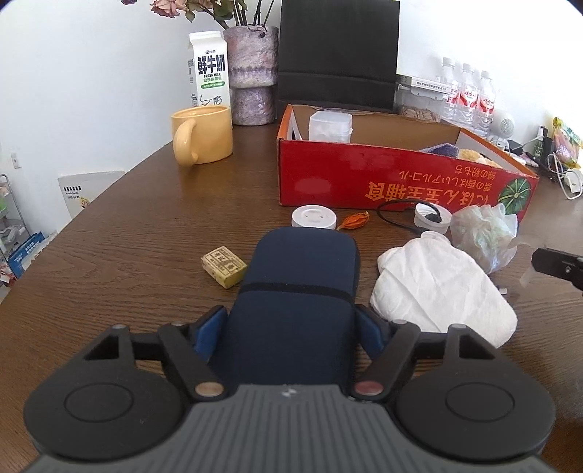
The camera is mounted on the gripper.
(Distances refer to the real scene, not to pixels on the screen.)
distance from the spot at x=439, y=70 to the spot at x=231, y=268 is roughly 71.2 centimetres
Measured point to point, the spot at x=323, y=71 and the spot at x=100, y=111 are 72.8 centimetres apart.
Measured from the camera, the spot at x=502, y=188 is 24.1 centimetres away.
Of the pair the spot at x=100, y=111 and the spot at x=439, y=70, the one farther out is the spot at x=100, y=111.
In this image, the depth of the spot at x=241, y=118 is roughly 57.4 centimetres.
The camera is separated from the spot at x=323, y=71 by 49.1 centimetres.
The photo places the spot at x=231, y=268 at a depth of 18.6 centimetres.
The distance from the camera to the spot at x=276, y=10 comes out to 47.6 centimetres.
